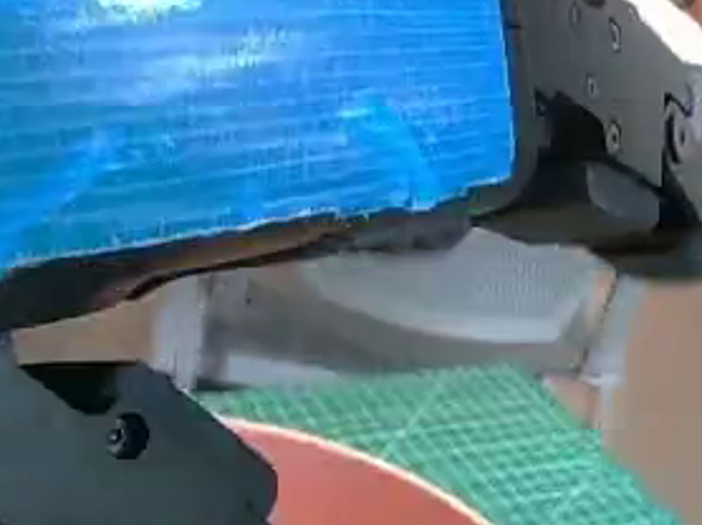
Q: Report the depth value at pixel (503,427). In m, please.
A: Around 0.488 m.
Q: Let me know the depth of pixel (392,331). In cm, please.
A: The camera is 121.8 cm from pixel (392,331).
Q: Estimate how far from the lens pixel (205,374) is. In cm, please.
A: The camera is 134.2 cm from pixel (205,374).
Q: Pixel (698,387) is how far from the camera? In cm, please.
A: 217.0 cm, roughly.
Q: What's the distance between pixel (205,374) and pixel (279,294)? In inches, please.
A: It comes to 6.9 in.
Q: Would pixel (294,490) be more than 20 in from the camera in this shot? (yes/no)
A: No.
